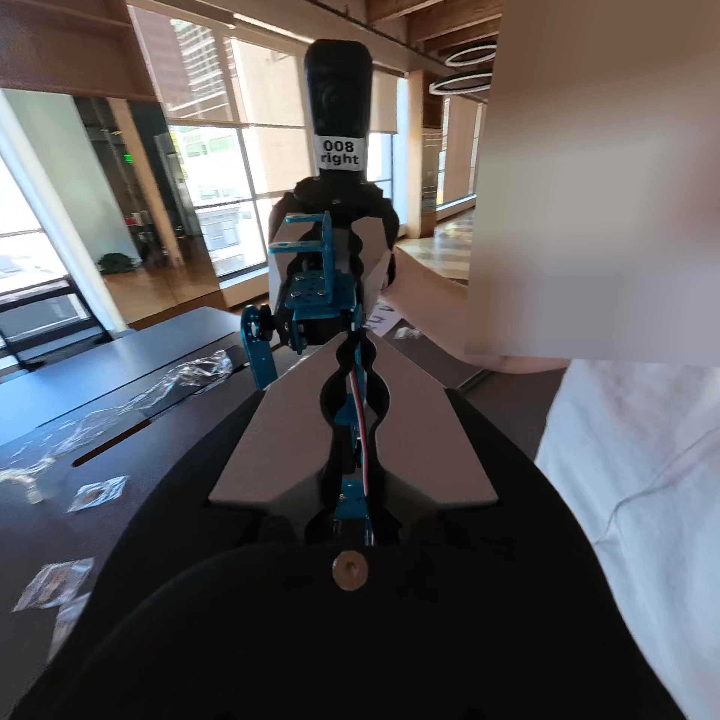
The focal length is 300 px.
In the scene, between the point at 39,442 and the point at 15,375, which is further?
the point at 15,375

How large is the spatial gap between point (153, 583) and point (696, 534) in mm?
262

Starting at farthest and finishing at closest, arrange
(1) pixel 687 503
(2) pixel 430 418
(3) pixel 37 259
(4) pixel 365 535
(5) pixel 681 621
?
(3) pixel 37 259 → (4) pixel 365 535 → (1) pixel 687 503 → (5) pixel 681 621 → (2) pixel 430 418

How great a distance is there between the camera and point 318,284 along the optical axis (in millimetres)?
169

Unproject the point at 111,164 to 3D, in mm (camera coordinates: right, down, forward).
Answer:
(-1870, -1469, 2274)

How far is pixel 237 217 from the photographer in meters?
3.875

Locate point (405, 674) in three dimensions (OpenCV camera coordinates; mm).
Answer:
(6, 42, 40)

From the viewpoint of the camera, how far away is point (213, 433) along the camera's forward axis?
0.081m

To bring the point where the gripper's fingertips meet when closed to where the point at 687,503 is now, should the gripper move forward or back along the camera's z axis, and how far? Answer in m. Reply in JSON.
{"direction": "forward", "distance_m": 0.030}

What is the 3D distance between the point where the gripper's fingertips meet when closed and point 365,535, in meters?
0.192

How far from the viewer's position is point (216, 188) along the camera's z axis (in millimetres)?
3560

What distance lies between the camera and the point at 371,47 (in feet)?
14.325

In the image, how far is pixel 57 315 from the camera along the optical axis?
1.902 metres

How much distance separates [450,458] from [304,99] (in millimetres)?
5534

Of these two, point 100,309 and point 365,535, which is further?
point 100,309

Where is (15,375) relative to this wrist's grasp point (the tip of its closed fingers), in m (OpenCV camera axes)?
(-1.902, 0.100, 1.518)

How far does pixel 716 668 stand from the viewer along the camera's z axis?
0.145 m

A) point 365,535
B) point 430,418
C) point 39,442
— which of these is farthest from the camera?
point 39,442

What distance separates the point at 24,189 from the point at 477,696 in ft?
12.234

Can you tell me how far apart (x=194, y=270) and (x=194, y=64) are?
2045 mm

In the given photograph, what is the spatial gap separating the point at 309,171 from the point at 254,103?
42.62 inches

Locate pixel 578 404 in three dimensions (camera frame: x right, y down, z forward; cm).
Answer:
(19.3, 3.9, 26.7)

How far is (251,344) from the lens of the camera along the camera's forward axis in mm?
156

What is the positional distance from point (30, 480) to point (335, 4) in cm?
580.6

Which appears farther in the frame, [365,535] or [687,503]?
[365,535]

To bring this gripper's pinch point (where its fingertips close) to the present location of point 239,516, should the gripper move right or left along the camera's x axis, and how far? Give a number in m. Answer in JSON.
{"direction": "left", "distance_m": 0.024}

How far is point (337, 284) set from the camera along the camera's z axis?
0.557 feet
